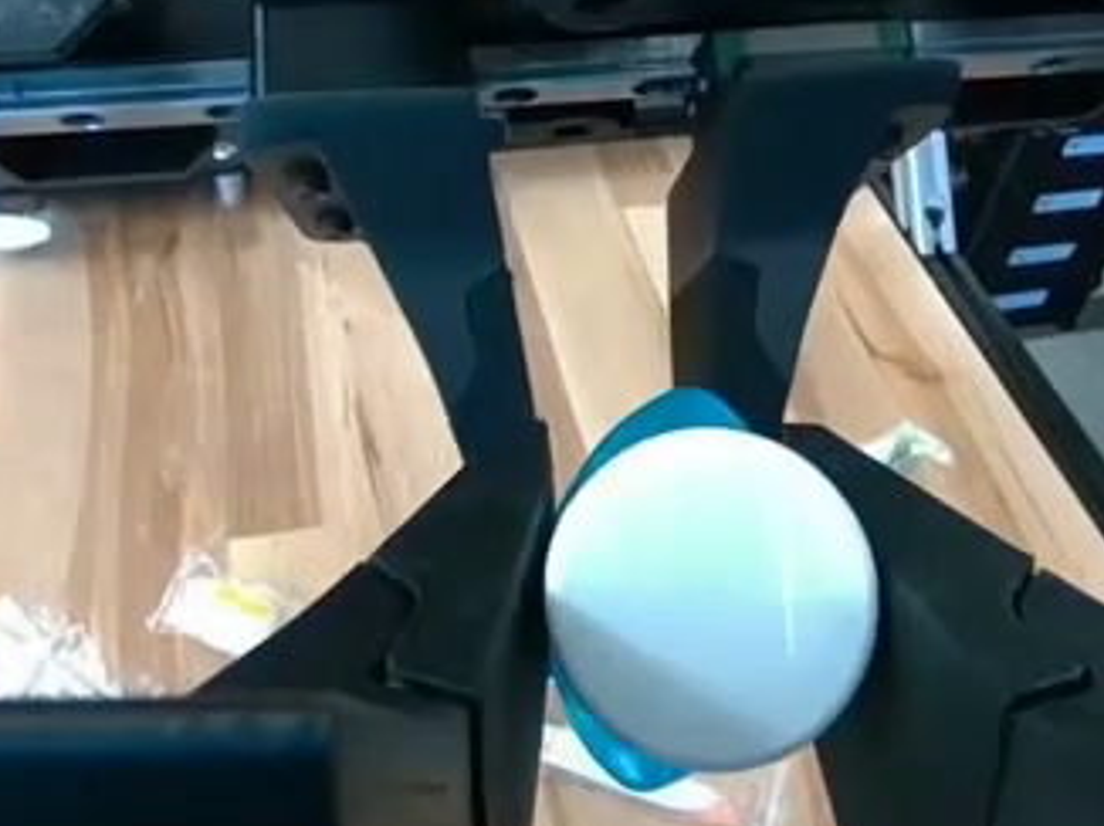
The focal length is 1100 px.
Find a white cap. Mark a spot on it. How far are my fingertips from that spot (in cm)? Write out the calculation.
Where the fingertips would meet: pixel (674, 495), depth ≈ 11.0 cm
White cap: pixel (712, 600), depth ≈ 7.1 cm
Forward = object depth - fingertip depth = 7.1 - 11.0 = -3.9 cm
Right of the fingertips ≈ -0.1 cm
Down from the fingertips ≈ 0.0 cm
Straight-line distance = √(forward² + right² + down²) = √((-3.9)² + (-0.1)² + 0.0²) = 3.9 cm
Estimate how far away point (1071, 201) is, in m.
0.658
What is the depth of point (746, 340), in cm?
14.4
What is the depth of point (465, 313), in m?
0.140
